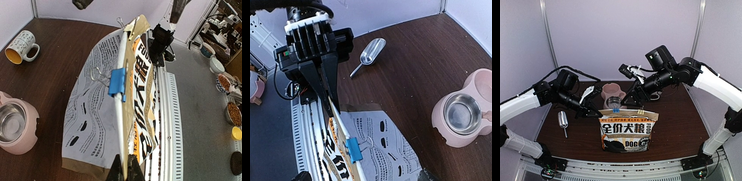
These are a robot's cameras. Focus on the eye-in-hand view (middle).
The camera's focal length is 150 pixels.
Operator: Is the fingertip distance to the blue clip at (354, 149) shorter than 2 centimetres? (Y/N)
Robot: N.
